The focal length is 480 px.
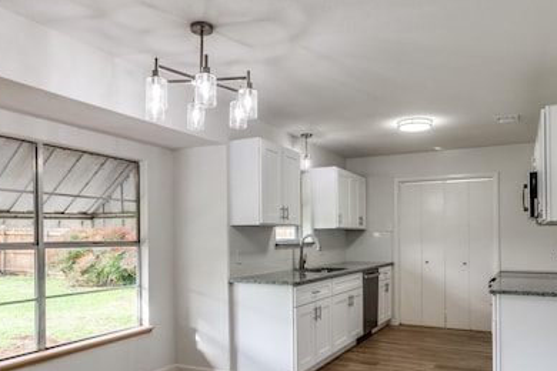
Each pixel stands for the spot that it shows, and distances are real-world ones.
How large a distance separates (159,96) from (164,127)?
1209 millimetres

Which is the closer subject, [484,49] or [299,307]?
[484,49]

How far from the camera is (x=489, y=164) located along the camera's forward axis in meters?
6.20

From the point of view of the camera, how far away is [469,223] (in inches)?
247

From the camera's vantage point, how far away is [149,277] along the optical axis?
429cm

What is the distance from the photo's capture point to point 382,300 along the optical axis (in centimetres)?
616

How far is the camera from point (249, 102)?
272 cm

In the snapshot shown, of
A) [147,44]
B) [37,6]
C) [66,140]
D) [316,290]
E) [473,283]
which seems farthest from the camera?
[473,283]

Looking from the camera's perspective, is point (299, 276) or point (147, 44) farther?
point (299, 276)

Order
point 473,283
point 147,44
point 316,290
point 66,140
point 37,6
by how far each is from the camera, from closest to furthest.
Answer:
point 37,6, point 147,44, point 66,140, point 316,290, point 473,283

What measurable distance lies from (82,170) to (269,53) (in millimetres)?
1852

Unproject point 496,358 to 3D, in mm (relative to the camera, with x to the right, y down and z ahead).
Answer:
(1508, 1200, 3154)

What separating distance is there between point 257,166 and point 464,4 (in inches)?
90.8

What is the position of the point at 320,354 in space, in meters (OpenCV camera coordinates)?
(0.40, 1.60, 4.38)

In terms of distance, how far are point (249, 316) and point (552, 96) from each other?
3.25 metres

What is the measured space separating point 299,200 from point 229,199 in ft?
3.23

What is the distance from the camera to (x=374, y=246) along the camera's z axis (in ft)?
22.4

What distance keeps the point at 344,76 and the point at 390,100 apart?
0.77m

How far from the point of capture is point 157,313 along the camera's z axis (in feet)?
14.3

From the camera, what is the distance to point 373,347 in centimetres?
526

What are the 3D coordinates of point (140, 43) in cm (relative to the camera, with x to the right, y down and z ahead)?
(-82, -85, 299)

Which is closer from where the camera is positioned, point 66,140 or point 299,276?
point 66,140

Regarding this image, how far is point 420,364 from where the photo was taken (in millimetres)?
4542
